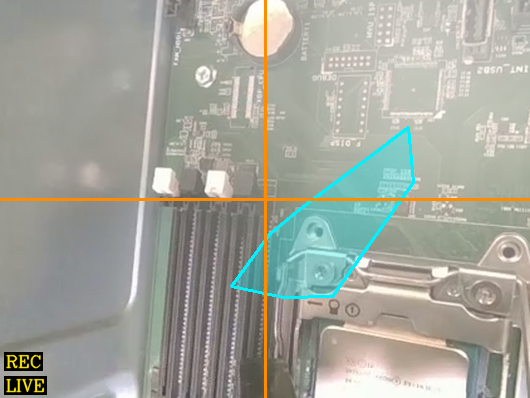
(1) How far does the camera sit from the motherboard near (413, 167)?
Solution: 15.3 centimeters.
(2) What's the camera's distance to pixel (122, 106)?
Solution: 16.8 centimeters.
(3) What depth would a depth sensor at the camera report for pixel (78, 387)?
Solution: 15.7 centimeters.
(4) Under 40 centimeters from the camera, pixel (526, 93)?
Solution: Yes.
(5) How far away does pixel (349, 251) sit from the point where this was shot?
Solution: 15.6 centimeters.
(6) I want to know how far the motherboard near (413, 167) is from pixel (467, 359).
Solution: 5.6 centimeters.
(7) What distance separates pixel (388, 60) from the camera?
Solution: 15.7 centimeters.
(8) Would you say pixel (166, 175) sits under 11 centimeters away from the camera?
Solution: No.
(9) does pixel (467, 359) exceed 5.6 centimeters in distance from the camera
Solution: Yes.
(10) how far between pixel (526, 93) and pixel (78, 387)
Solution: 16.2 centimeters.
